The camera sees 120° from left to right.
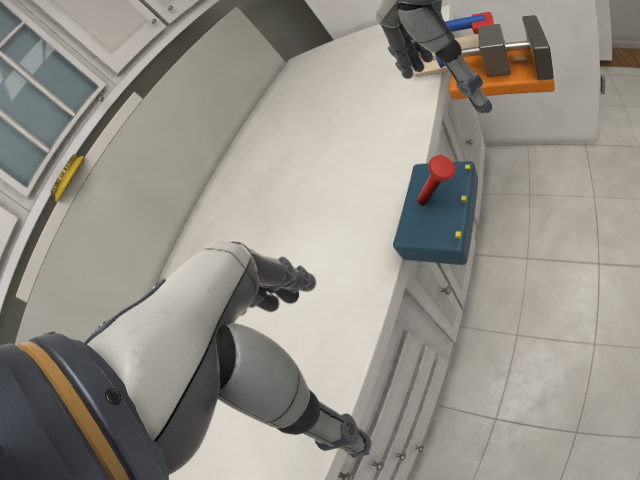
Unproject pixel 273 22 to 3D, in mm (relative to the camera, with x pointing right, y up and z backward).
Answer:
(-347, 1624, -1860)

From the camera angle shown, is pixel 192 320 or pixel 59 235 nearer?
pixel 192 320

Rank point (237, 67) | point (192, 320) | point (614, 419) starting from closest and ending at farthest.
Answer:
point (192, 320)
point (614, 419)
point (237, 67)

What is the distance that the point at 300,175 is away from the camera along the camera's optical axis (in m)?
0.83

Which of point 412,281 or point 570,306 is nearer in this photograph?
point 412,281

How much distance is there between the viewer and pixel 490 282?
123.5cm

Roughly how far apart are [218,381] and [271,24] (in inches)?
95.72

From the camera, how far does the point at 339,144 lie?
31.55 inches

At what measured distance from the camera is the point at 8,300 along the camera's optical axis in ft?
2.66

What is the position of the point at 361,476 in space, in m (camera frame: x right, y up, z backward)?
(0.102, -0.584, -0.591)

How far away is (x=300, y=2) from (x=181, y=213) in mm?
2164

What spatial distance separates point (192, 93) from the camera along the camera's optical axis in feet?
3.57

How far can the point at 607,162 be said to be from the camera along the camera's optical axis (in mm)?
1064

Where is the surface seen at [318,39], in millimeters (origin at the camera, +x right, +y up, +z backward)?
(-13, 1736, -2250)

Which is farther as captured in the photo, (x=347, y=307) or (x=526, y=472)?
(x=526, y=472)

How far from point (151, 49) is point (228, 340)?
1447mm

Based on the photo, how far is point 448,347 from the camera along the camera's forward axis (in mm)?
1090

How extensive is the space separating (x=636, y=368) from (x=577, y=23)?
1.41 m

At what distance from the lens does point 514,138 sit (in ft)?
4.75

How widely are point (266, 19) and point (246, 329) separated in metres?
2.40

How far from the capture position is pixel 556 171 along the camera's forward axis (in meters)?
1.25

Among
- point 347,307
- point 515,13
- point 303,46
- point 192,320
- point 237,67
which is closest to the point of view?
point 192,320

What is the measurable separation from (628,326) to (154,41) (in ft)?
7.75
